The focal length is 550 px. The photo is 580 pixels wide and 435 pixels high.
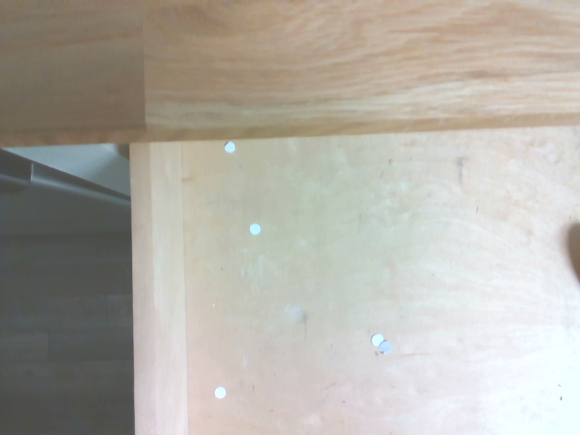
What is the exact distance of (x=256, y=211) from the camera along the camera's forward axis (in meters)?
0.397

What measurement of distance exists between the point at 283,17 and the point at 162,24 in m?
0.047

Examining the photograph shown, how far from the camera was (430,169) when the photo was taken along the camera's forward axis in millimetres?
397

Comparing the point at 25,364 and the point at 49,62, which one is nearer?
the point at 49,62

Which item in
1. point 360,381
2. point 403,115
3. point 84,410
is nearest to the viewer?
point 403,115

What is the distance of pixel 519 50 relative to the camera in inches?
8.19

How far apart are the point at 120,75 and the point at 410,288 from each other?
10.26 inches

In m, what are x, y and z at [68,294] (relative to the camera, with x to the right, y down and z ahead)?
(-0.521, 0.194, 1.297)

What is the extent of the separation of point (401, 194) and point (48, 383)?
1.177 meters

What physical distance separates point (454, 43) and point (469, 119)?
2.9cm

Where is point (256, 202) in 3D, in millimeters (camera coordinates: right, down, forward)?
(-25, -7, 397)

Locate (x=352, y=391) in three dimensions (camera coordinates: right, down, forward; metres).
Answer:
(0.044, 0.128, 0.393)

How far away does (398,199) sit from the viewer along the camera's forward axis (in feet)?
1.301

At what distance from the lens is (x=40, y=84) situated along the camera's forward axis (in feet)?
0.702

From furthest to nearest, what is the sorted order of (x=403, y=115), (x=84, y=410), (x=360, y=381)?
(x=84, y=410) → (x=360, y=381) → (x=403, y=115)

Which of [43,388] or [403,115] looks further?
[43,388]

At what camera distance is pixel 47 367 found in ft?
4.239

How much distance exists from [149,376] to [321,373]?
133 millimetres

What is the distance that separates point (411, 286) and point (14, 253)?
45.92 inches

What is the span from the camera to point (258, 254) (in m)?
0.396

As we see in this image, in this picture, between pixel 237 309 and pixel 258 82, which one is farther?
pixel 237 309

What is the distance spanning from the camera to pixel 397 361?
1.292 ft

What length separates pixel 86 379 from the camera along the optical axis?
50.78 inches
